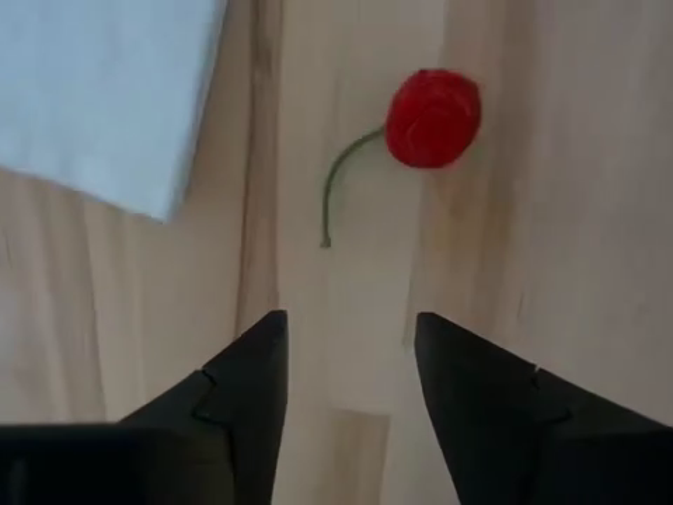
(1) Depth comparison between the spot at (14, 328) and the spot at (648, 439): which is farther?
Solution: The spot at (14, 328) is farther.
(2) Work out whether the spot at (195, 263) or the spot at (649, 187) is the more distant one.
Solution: It's the spot at (195, 263).
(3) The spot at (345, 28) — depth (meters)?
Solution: Approximately 0.120 meters.
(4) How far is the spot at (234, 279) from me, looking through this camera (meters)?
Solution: Roughly 0.147 meters.
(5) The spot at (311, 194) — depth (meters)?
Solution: That's 0.135 meters.
